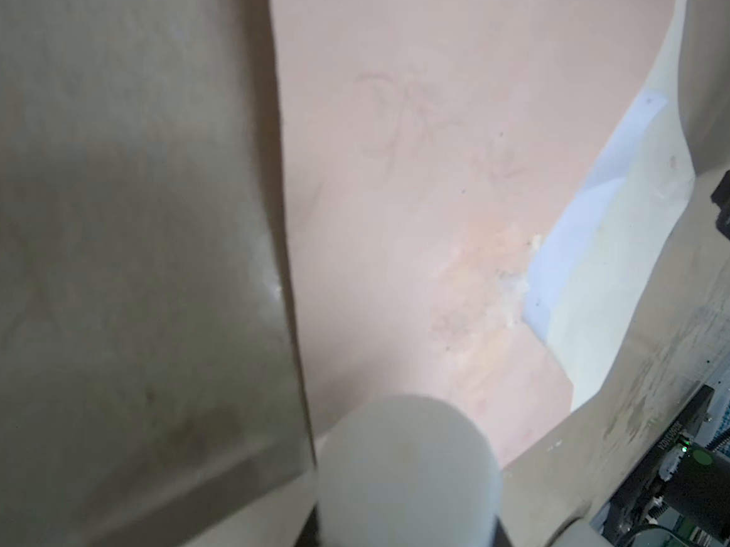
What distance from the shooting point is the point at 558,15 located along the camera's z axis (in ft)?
0.289

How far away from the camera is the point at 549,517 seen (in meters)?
0.241

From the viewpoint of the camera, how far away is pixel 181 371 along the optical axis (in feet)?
0.250

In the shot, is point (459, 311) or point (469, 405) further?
point (469, 405)

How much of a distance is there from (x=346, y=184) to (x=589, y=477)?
0.275 meters

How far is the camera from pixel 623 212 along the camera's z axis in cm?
14.6

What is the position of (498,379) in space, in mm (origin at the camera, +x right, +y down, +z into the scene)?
(43, 32, 133)

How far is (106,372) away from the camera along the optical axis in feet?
0.227

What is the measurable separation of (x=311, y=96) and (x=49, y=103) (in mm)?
33

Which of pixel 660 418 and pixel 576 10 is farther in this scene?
pixel 660 418

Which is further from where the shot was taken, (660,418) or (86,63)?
(660,418)

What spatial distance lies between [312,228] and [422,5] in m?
0.040

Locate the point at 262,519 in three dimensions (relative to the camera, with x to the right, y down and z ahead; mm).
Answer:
(-23, 53, 102)

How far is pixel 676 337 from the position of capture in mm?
274

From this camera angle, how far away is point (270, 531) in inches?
4.13

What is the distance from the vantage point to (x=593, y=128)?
0.111 meters

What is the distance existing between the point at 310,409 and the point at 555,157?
85 millimetres

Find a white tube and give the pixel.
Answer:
(407, 500)
